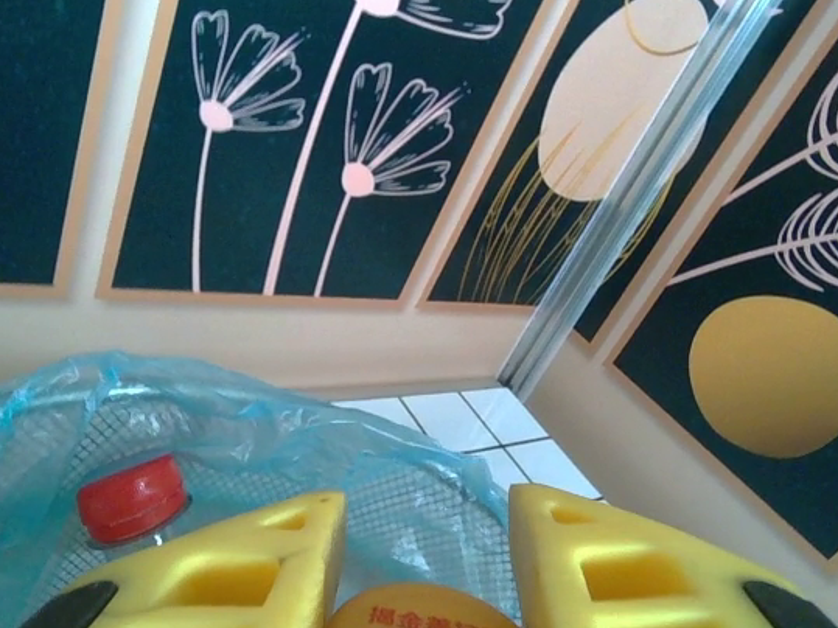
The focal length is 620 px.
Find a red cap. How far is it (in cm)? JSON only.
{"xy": [128, 502], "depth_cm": 18.7}
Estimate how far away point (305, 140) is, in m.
0.52
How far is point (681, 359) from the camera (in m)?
0.75
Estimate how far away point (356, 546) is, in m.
0.23
